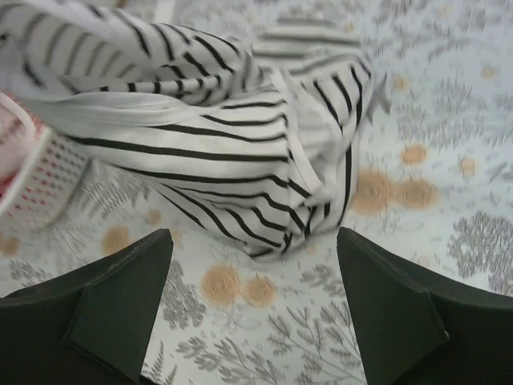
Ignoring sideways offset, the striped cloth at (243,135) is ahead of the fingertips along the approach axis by 89 mm.
